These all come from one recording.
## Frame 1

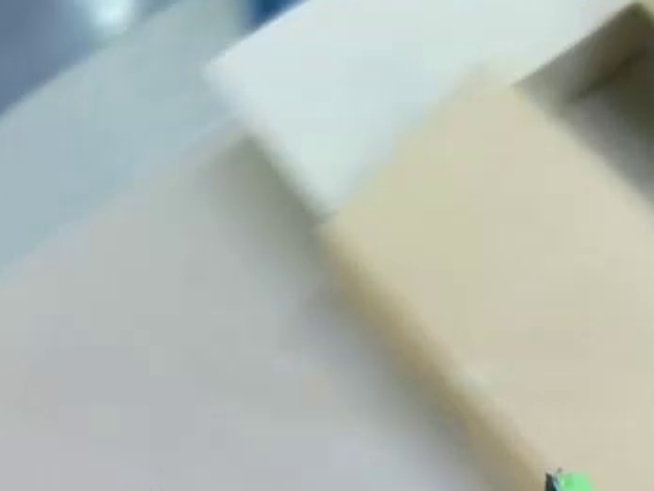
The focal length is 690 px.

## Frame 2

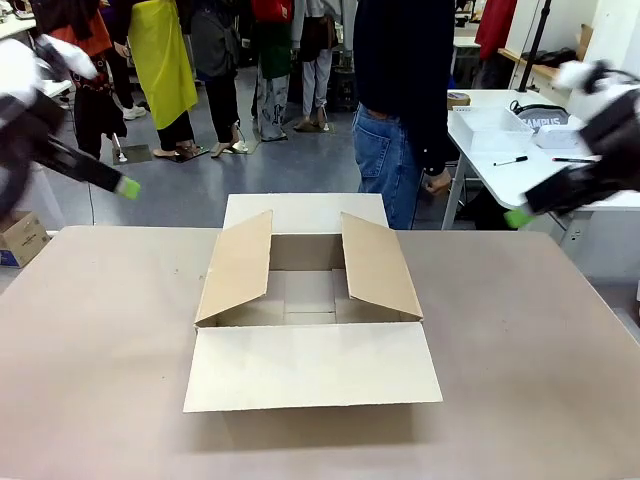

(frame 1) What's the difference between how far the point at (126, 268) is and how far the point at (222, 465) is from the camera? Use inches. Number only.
2.6
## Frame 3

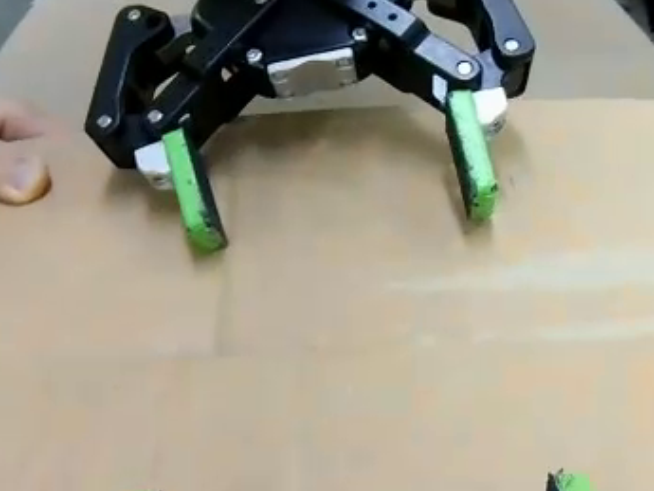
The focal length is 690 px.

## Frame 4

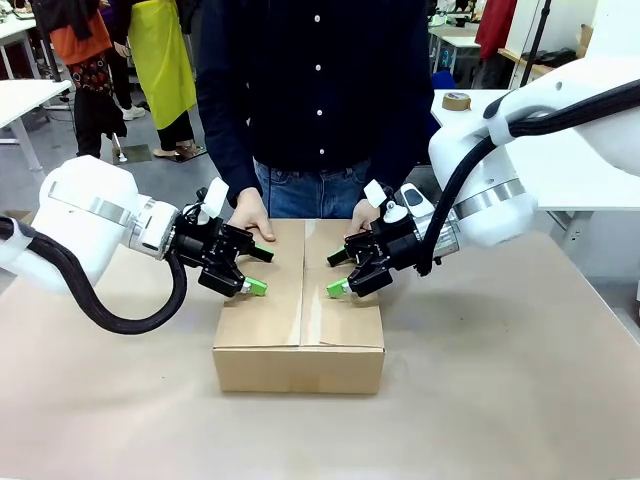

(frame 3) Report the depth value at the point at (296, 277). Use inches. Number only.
8.3
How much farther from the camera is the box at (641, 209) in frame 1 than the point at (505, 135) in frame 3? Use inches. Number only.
2.1
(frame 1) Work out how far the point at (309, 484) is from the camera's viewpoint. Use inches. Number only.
16.7
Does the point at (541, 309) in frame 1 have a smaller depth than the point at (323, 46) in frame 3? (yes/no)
no
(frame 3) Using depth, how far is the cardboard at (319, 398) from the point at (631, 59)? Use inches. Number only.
18.2
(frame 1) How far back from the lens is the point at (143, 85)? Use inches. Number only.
67.8
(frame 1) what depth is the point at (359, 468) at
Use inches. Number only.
16.8
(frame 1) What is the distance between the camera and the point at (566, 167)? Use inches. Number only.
13.2
